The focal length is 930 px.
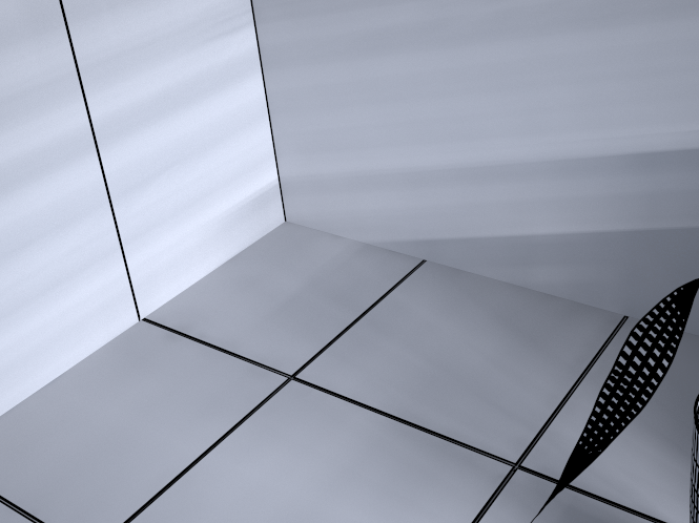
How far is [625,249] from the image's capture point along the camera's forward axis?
7.29ft

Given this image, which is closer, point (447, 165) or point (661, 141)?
point (661, 141)

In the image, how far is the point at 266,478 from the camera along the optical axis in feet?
6.52

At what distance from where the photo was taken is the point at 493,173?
7.73 feet

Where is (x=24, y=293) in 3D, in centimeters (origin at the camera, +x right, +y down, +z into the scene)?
(-76, 7, 223)

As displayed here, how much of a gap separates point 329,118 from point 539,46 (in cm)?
73

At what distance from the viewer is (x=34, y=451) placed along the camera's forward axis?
215 centimetres

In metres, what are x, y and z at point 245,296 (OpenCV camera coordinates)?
(-0.29, 0.09, 2.60)

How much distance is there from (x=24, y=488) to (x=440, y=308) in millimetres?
1062

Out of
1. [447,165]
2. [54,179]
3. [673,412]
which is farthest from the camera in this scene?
[447,165]

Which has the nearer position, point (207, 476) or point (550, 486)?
point (550, 486)

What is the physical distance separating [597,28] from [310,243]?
3.78 feet

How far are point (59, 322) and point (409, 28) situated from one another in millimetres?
1130

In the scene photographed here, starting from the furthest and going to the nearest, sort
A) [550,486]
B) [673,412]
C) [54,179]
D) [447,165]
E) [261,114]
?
[261,114] → [447,165] → [54,179] → [673,412] → [550,486]

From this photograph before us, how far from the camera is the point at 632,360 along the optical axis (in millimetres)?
1065

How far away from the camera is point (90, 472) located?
207 cm

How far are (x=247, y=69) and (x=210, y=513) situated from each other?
1267 mm

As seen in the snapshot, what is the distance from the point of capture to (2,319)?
220 centimetres

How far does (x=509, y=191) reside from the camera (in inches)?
92.6

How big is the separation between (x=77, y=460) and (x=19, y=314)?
38cm

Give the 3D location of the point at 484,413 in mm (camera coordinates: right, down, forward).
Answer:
(299, 334, 2077)

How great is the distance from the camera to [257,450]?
2.06m
